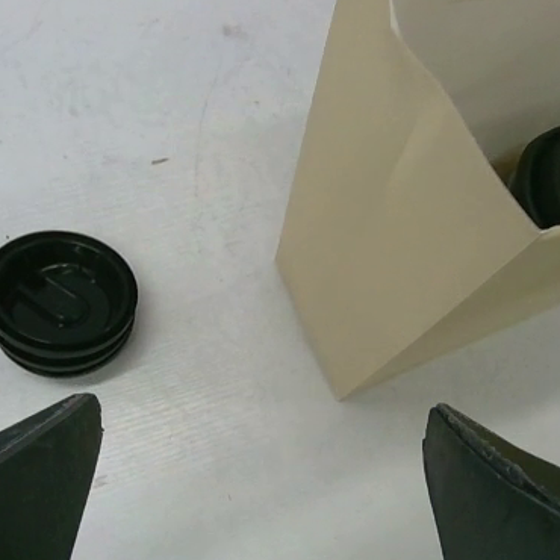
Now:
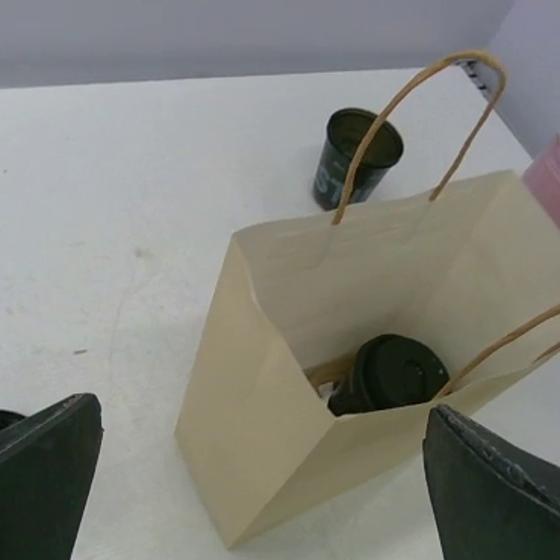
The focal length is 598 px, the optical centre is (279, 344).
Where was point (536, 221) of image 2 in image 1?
out of view
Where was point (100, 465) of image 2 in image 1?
[188, 298]
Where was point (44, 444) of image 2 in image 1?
on the gripper
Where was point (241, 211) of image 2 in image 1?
out of view
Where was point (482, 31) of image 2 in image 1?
out of view
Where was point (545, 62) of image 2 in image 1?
out of view
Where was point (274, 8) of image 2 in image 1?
out of view
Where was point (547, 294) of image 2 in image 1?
out of view
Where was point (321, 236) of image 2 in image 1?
out of view
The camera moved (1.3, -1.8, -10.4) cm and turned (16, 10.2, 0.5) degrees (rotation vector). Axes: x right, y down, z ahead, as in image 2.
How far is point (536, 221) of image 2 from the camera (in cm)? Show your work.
Match in image 1: out of view, so can't triangulate
Depth ≈ 38.0 cm
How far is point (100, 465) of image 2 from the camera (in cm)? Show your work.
Match in image 1: (188, 298)
Lens distortion: small
Corrected for the turn = (188, 298) rotated by (-16, -10.2, -0.5) degrees = (72, 470)
Shift in x = 72 − 100 = -28 px
Pixels from centre = 72 − 279 = -207 px
Depth = (focal length × move right − pixels from centre × move ahead) / shift = (598 × 1.3 − (-207) × (-10.4)) / (-28) = (777.4 − 2152.8) / (-28) = -1375.4 / (-28) = 49.1 cm
